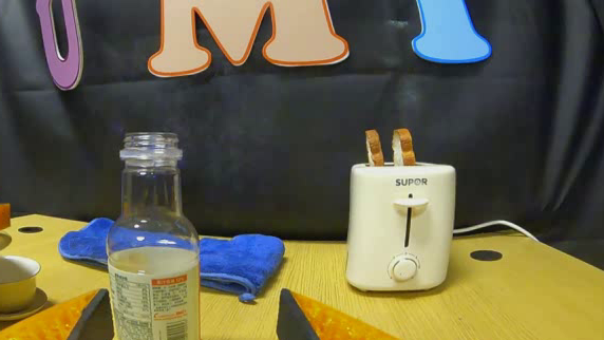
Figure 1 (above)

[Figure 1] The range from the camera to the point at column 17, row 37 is 23.7 in.
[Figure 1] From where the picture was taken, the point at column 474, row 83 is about 23.6 in away.
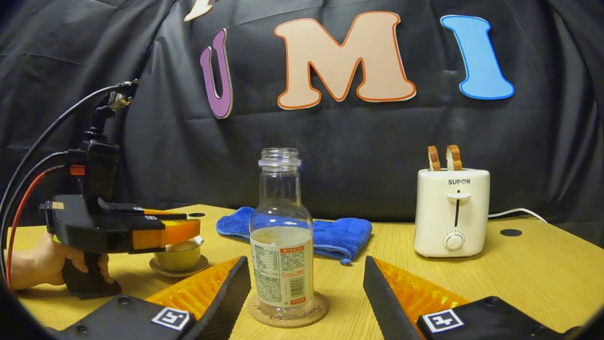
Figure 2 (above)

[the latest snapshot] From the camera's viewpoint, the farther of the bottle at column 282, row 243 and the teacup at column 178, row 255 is the teacup.
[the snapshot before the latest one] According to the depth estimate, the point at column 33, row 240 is 19.8 in from the camera.
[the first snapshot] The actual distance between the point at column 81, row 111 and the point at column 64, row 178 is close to 7.5 in.
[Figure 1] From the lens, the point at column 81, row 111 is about 24.6 in away.
